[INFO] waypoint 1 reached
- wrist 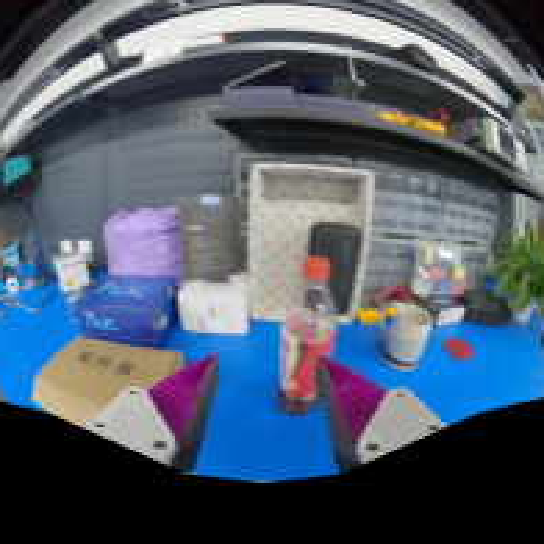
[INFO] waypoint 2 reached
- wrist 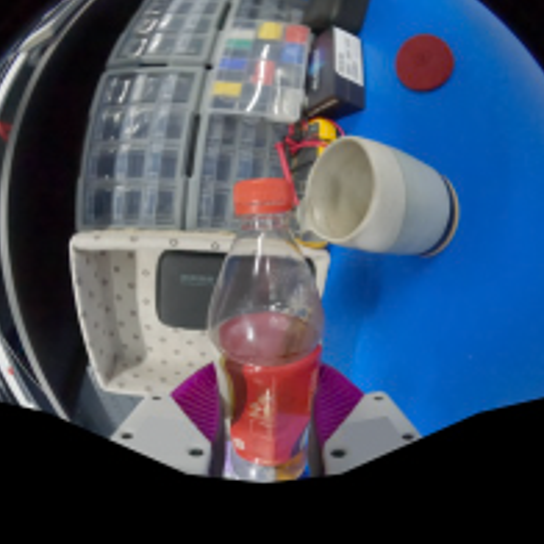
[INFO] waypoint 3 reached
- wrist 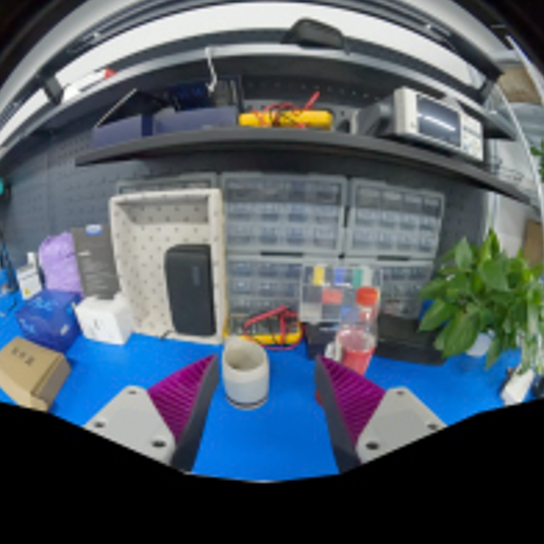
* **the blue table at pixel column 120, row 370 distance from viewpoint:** 422mm
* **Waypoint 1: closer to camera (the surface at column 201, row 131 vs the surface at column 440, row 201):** the surface at column 440, row 201
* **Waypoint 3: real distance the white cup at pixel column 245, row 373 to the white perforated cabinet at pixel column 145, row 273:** 390mm
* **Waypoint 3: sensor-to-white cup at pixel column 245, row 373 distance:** 346mm
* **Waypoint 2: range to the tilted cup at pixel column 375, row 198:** 119mm
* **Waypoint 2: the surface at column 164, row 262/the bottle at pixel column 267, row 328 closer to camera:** the bottle at pixel column 267, row 328
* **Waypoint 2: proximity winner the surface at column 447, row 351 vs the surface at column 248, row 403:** the surface at column 248, row 403
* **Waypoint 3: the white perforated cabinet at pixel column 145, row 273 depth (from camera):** 566mm
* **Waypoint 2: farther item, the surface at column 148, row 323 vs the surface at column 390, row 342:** the surface at column 148, row 323
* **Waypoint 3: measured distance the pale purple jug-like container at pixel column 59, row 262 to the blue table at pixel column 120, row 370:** 384mm
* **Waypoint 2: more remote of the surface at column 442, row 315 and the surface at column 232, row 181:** the surface at column 232, row 181
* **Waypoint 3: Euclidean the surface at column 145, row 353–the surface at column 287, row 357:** 330mm
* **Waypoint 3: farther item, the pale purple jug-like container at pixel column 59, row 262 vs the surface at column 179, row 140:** the pale purple jug-like container at pixel column 59, row 262
